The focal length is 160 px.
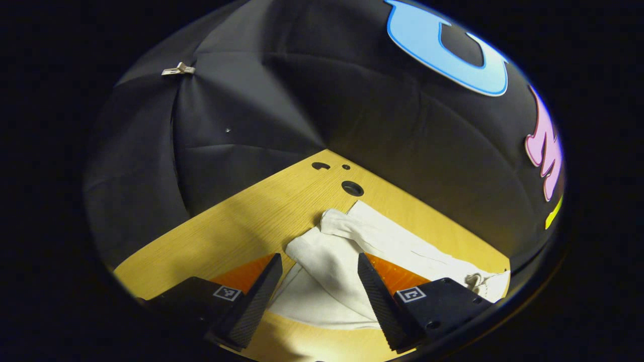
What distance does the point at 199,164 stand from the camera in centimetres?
41.1

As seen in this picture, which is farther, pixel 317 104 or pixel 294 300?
pixel 317 104

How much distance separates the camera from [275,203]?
245 mm

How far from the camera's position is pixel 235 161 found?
465 mm

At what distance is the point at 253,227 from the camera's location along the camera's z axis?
0.629 ft

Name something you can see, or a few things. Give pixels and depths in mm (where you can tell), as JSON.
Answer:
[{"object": "trousers", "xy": [341, 252], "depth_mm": 202}, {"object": "cuffs", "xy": [335, 222], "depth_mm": 219}, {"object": "small clip", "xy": [178, 70]}]

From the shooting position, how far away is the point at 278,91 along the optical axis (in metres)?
0.364

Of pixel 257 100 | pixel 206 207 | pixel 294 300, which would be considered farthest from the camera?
pixel 206 207

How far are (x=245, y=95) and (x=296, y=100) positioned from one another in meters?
0.149

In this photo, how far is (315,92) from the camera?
13.64 inches

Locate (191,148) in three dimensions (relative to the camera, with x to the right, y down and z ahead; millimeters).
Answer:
(-410, -128, 373)

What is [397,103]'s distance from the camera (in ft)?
0.893

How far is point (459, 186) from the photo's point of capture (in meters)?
0.299

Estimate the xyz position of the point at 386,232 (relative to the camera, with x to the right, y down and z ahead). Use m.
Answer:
(0.116, 0.099, 0.261)

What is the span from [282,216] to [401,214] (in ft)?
0.851

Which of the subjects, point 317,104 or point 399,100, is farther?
point 317,104

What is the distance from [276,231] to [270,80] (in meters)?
0.427

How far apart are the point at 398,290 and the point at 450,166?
359 millimetres
